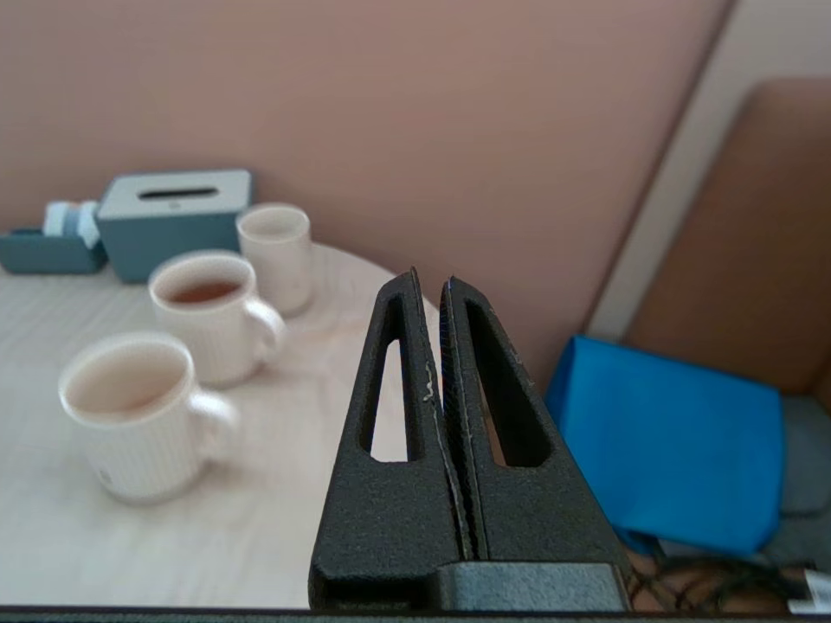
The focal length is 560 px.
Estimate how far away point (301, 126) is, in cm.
69.4
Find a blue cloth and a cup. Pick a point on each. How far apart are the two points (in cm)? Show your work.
Blue cloth: at (669, 425), depth ≈ 74.8 cm
Cup: at (153, 422), depth ≈ 38.7 cm
Difference in the image plane ≈ 54.9 cm
Depth difference = 74.8 − 38.7 = 36.1 cm
Straight-line distance = √(difference in the image plane² + depth difference²) = √(54.9² + 36.1²) = 65.7 cm
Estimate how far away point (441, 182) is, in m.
0.741
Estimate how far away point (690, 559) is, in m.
0.694
